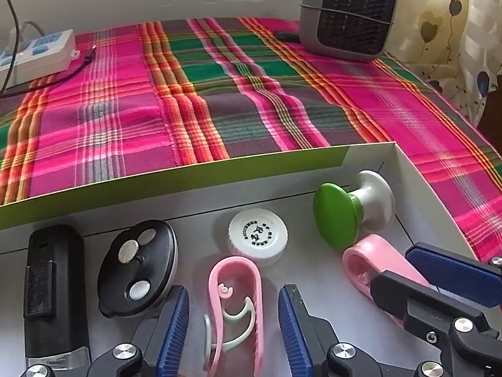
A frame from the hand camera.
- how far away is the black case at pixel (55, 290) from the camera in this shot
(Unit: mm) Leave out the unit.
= 102
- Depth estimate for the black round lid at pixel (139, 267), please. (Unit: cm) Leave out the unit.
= 11.4
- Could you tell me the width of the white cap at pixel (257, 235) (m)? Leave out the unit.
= 0.027
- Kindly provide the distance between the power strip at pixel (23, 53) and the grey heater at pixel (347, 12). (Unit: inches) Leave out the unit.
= 14.1
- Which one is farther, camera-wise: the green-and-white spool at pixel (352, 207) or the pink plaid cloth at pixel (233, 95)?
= pink plaid cloth
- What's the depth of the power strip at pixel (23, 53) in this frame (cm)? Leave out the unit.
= 23.0
